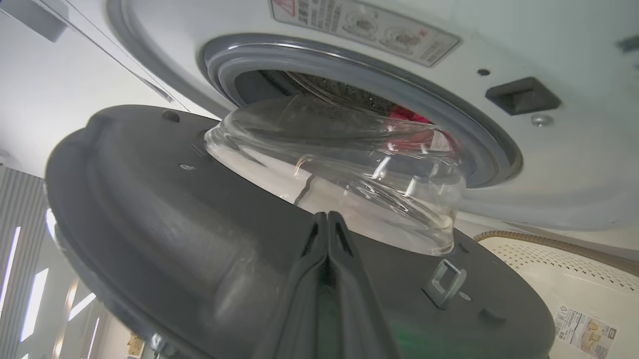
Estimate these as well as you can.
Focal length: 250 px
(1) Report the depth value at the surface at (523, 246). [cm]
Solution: About 40.8 cm
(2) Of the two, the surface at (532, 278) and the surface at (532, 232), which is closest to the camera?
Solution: The surface at (532, 232)
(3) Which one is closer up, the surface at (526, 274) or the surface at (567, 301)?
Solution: The surface at (567, 301)
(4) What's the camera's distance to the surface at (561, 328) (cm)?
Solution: About 38.4 cm
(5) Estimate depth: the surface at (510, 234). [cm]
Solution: About 37.6 cm
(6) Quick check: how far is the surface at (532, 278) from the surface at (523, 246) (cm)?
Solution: About 9.2 cm
